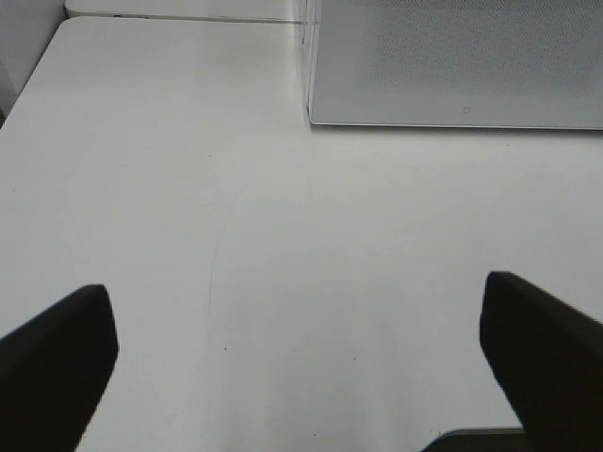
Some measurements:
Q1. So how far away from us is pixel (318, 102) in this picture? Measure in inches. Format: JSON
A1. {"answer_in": 20.2}

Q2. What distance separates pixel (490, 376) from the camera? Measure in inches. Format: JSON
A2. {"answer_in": 14.1}

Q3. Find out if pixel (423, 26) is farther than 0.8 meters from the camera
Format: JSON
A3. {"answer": false}

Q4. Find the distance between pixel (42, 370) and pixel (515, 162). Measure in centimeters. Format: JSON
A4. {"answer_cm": 52.2}

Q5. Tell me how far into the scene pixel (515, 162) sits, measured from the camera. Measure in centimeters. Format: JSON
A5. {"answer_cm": 51.8}

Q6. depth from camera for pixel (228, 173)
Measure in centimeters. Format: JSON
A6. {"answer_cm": 49.2}

